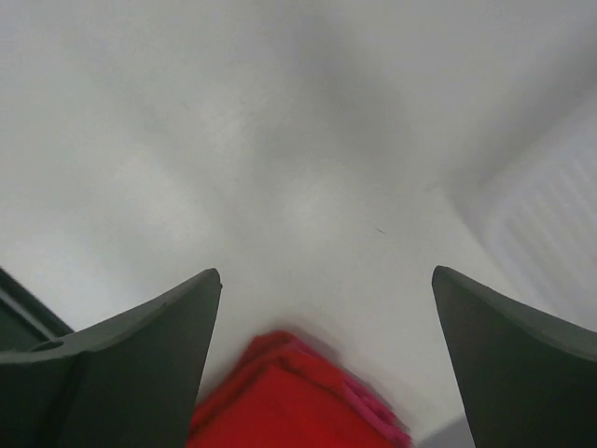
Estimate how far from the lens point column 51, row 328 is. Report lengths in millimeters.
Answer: ~404 millimeters
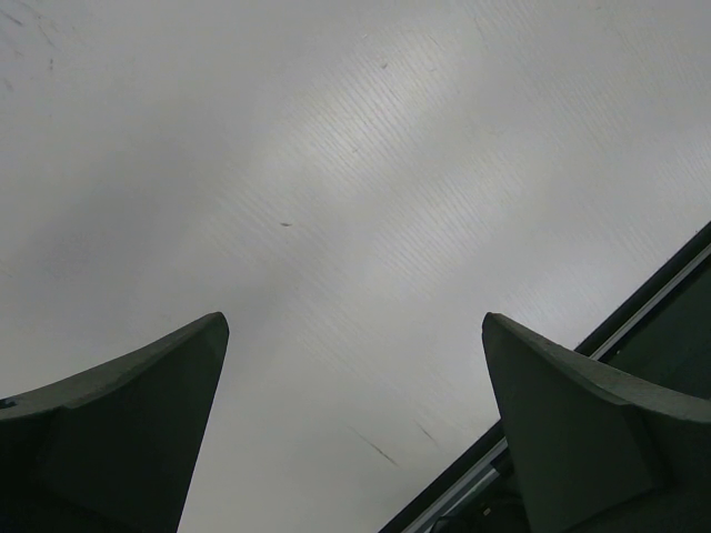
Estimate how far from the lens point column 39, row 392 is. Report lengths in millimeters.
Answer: ~84 millimeters
